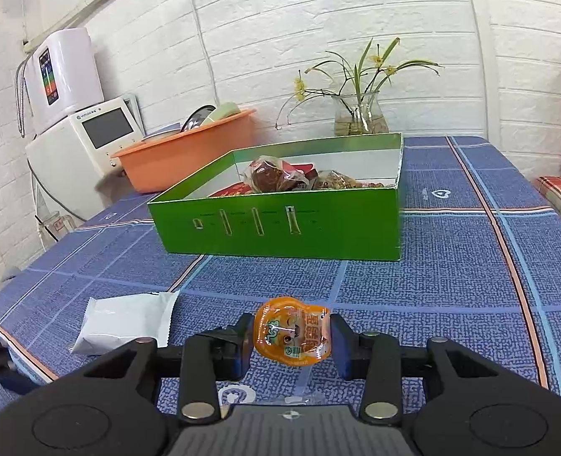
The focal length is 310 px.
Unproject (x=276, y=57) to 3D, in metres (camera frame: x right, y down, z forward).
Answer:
(-0.013, -0.407, 0.671)

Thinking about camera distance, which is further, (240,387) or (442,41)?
(442,41)

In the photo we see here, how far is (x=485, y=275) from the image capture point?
21.2cm

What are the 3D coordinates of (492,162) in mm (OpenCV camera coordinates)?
(351, -115, 426)

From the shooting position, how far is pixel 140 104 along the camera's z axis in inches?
34.08

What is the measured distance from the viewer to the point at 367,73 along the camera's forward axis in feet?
1.974

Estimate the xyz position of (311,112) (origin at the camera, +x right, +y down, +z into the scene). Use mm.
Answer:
(71, -278, 711)

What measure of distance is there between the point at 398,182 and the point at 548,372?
18.0cm

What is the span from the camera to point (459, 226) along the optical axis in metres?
0.283

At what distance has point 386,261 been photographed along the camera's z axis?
26.3 cm

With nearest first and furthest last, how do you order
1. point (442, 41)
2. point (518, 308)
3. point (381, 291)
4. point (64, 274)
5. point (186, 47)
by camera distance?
1. point (518, 308)
2. point (381, 291)
3. point (64, 274)
4. point (442, 41)
5. point (186, 47)

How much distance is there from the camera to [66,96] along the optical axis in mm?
687

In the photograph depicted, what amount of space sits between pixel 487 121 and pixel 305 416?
0.730 meters

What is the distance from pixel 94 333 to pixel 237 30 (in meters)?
0.732

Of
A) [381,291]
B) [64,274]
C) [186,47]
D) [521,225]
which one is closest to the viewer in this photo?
[381,291]

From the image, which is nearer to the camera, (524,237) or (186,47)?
(524,237)

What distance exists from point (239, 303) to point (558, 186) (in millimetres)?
660

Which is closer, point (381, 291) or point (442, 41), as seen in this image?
point (381, 291)

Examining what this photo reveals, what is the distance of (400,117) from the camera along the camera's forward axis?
0.639 metres

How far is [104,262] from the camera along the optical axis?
399 mm

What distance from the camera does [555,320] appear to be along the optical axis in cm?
14.8

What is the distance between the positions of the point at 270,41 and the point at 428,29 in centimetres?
36.4

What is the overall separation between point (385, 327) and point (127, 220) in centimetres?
50.8
